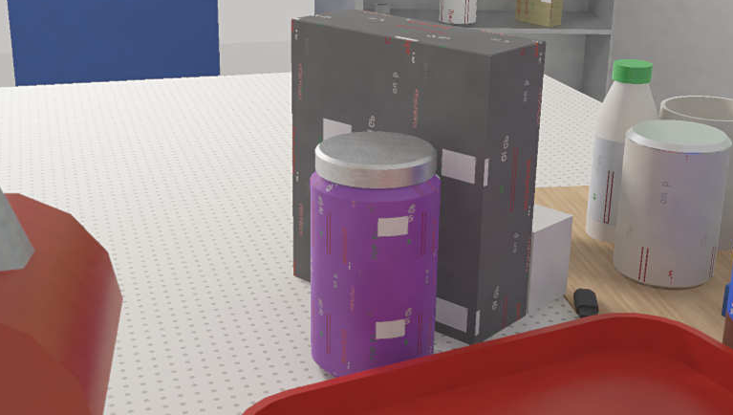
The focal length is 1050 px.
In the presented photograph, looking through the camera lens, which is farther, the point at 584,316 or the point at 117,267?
the point at 117,267

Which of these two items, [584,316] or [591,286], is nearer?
[584,316]

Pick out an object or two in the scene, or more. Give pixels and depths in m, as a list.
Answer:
- jar (373,251): 0.596 m
- box (449,110): 0.644 m
- can (671,203): 0.736 m
- USB stick (585,302): 0.721 m

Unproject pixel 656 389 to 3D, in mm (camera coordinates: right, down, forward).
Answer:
(172, 108, 622)

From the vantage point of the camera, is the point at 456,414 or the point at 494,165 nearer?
the point at 456,414

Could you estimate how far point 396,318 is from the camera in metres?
0.614

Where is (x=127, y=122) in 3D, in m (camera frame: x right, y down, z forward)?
(-0.264, -0.094, 1.163)

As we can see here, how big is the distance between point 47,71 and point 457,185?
1914 mm

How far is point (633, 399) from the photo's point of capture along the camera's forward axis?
2.005 ft

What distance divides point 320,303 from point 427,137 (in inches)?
4.97

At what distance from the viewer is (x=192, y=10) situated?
2429mm

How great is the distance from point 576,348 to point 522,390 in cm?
5.8

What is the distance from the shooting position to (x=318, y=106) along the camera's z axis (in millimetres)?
718

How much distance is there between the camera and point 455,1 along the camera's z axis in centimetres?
206.3

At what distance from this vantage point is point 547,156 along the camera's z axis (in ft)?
3.516

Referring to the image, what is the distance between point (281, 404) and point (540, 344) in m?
0.172

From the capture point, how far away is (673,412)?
1.961 feet

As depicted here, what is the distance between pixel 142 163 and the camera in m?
1.030
